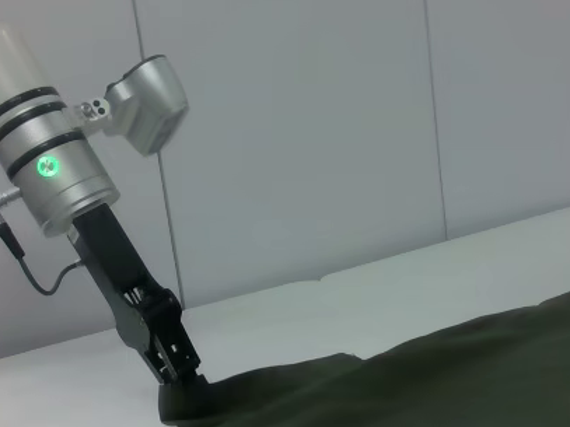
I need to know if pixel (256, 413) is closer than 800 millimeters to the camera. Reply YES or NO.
YES.
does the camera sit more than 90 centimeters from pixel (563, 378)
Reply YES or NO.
NO.
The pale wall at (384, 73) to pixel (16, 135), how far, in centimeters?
About 59.9 centimeters.
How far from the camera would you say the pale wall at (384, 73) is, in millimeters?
About 1074 millimeters.
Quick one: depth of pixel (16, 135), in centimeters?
About 57.4 centimeters.
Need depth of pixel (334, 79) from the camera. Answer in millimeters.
About 1039 millimeters.
